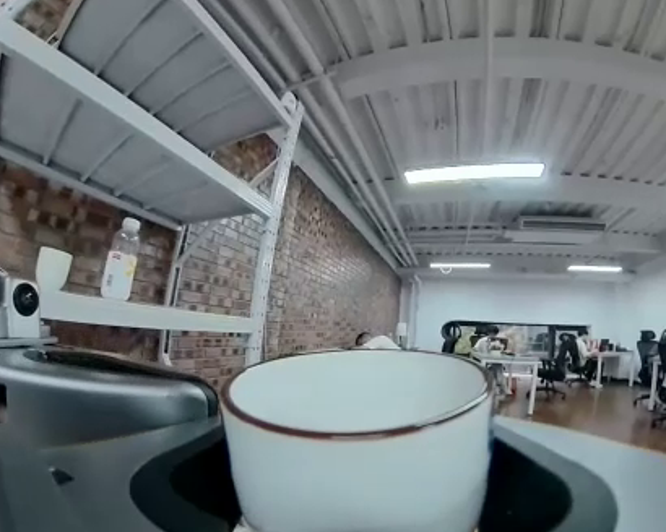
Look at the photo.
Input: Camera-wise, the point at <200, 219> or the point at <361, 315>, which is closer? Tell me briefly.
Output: Should be the point at <200, 219>.
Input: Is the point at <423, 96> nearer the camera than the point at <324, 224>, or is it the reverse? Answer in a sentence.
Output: The nearer one is the point at <423, 96>.
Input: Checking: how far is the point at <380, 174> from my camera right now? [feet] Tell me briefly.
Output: Somewhere near 9.8 ft.
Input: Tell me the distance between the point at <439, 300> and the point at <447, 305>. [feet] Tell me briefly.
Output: About 0.6 ft.
